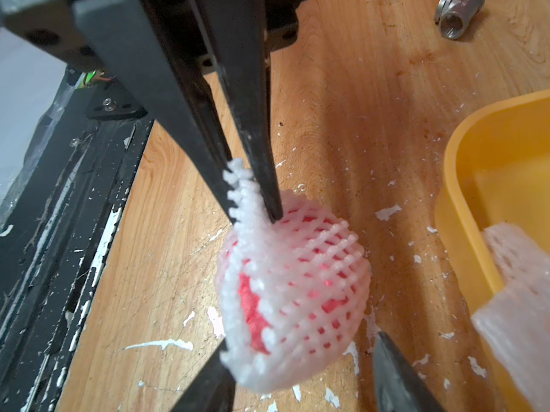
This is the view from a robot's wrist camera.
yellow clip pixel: Not in frame
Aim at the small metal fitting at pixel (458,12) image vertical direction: up
